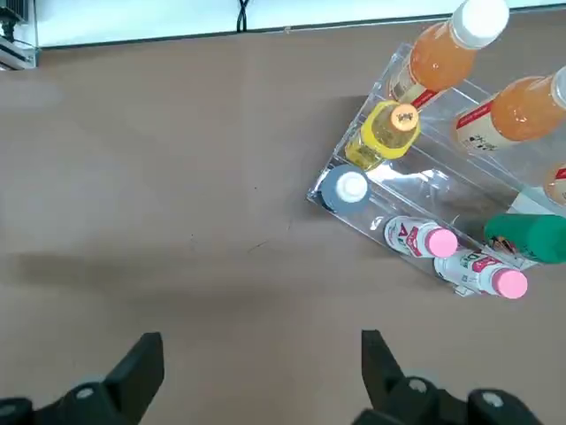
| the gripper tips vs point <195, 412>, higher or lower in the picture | higher |
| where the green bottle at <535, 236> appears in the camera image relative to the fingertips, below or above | above |
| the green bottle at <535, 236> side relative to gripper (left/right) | right |
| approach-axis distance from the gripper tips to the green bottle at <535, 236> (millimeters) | 287 |
